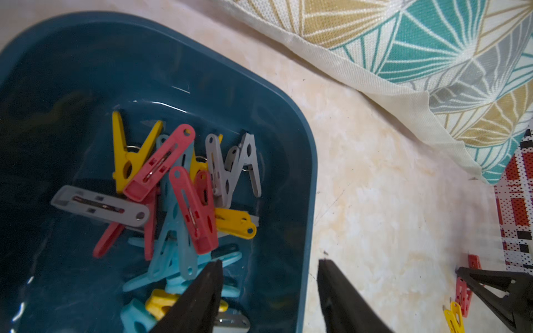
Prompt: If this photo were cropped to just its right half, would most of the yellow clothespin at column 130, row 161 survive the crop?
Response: no

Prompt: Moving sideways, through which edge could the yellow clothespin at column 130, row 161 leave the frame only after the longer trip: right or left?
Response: right

